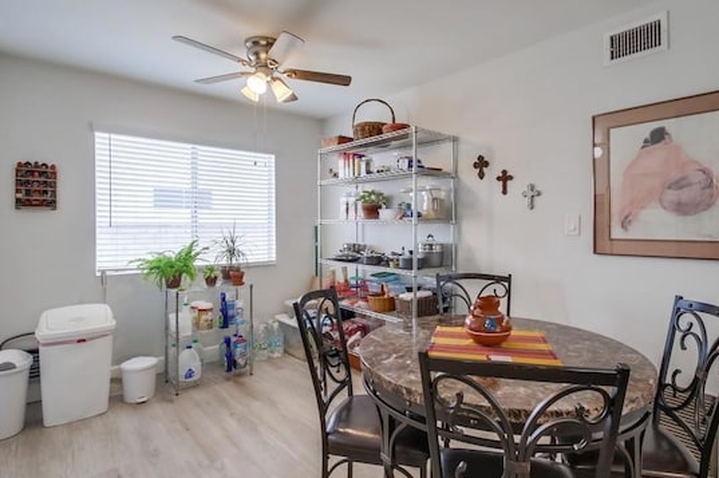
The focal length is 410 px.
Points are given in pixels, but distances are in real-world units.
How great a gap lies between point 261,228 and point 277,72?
201 cm

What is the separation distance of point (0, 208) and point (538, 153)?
3721 mm

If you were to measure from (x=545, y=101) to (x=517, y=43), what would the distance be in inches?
16.7

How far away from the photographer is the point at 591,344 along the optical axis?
5.20 feet

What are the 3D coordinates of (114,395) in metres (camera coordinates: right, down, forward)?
(-1.84, 1.18, 3.24)

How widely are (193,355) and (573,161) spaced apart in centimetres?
319

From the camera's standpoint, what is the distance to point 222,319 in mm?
3680

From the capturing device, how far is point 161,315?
3675 millimetres

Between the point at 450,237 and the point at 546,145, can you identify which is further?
the point at 450,237

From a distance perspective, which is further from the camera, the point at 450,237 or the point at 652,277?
the point at 450,237

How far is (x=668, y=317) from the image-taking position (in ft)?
6.74

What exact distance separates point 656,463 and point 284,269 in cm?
363

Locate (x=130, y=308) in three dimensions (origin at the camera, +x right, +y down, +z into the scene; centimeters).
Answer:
(-189, 57, 353)

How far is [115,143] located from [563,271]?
353cm

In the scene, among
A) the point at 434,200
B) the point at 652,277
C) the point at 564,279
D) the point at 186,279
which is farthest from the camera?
the point at 186,279

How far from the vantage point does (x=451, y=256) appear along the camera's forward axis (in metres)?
3.21

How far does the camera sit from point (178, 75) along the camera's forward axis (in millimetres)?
3314

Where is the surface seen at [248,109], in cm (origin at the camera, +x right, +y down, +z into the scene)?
(-110, -130, 413)

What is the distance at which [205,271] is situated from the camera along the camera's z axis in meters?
3.60

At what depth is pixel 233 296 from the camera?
390cm

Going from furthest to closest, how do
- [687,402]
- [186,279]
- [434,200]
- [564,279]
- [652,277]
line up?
[186,279] → [434,200] → [564,279] → [652,277] → [687,402]

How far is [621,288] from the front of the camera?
2239mm

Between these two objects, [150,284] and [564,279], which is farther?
[150,284]
